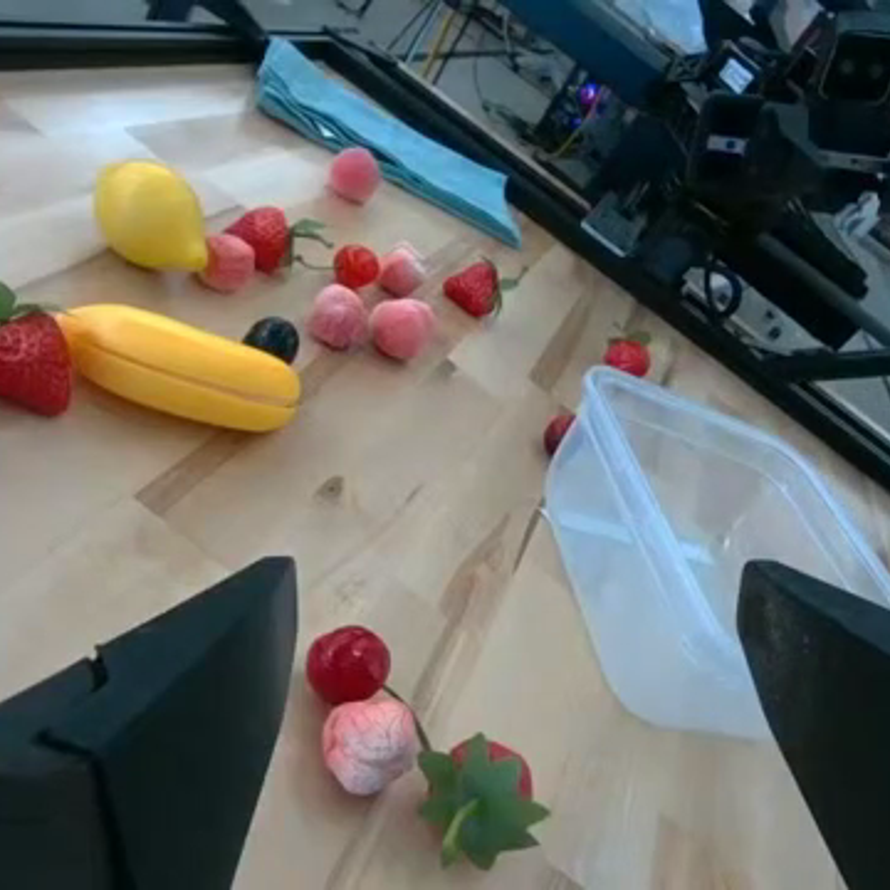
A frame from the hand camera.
[request] If a level laser beam moves upward across the image from its bottom, which of the banana near (154,359) or the red cherry near (347,658) does it cross first?
[reply] the red cherry
[request] Splitting the photo down the middle, which half would be wrong to throw away if the banana near (154,359) is needed, left or right?
[reply] left
[request] Which way should the banana near (154,359) be pushed to move it toward the middle of the photo, left or right?
[reply] right
